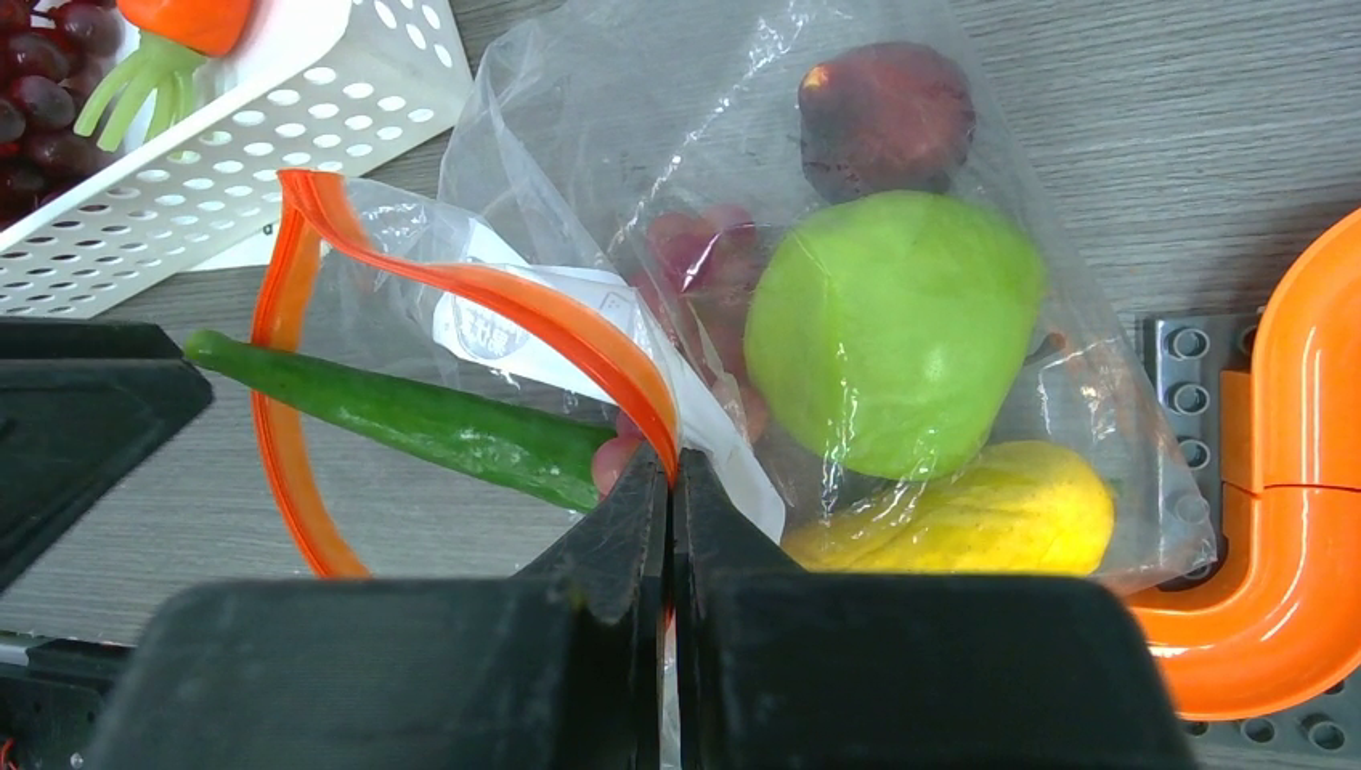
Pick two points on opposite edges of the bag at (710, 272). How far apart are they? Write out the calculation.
True size ~ 23.2 cm
Opposite edges: (280, 241), (1104, 302)
Size in the image = sqrt((1104 - 280)**2 + (302 - 241)**2) = 826 px
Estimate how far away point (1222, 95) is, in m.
0.20
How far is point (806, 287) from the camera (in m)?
0.17
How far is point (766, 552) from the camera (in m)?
0.09
